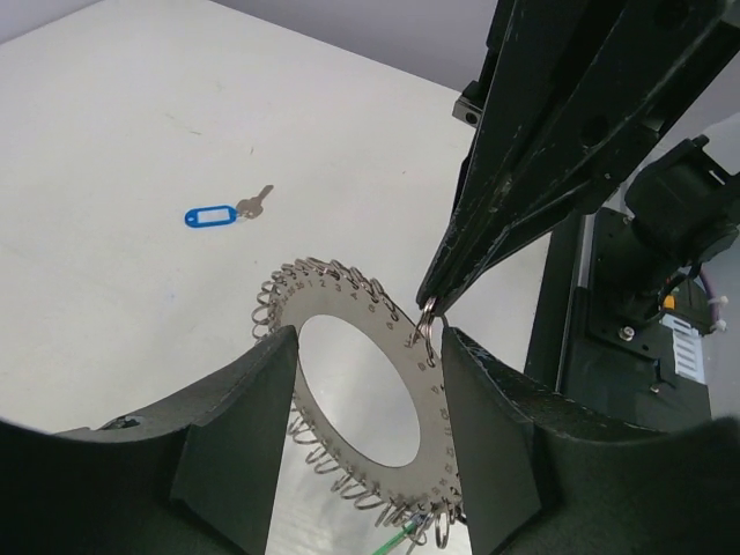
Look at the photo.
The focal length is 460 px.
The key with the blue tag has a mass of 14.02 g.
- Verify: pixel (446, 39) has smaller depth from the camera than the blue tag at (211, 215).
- no
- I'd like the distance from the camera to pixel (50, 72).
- 53.0 cm
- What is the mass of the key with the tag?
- 14.02 g
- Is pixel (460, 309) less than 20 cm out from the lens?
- no
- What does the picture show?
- Black gripper fingers around a flat metal ring with numbered positions and wire hooks along its edge, with a black robot arm reaching in and a key with a blue tag on a white table behind.
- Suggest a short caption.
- Robots handling a numbered ring of hooks
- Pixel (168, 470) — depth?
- 5.6 cm
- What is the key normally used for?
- Opening a lock
